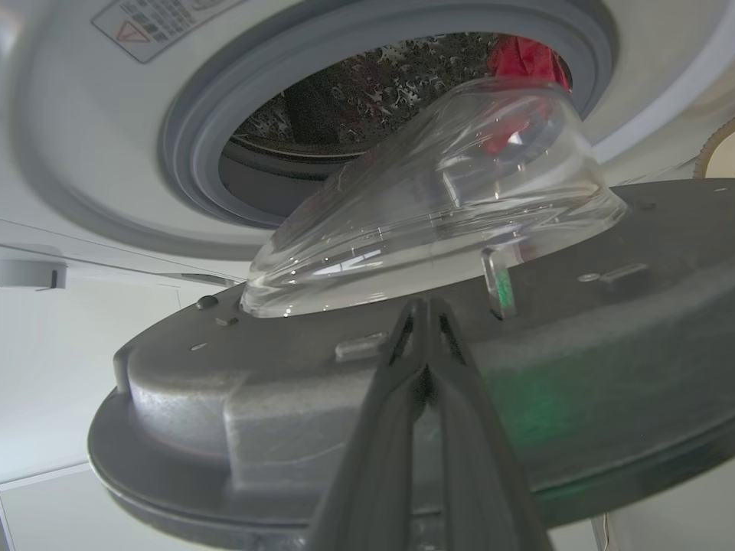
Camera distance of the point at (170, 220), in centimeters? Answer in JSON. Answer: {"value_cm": 30.9}
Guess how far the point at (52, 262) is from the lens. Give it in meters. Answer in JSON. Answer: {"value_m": 0.312}
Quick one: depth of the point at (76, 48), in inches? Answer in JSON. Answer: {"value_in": 5.6}
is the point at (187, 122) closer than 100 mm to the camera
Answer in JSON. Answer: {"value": false}
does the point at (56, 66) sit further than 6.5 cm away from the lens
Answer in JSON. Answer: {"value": true}
